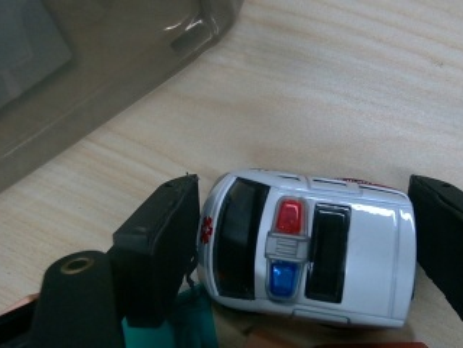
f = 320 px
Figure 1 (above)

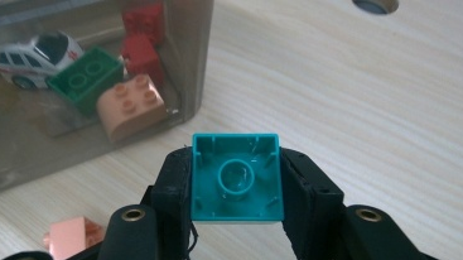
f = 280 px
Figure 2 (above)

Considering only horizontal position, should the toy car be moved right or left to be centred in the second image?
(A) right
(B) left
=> A
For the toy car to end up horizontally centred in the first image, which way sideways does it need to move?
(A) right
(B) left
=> B
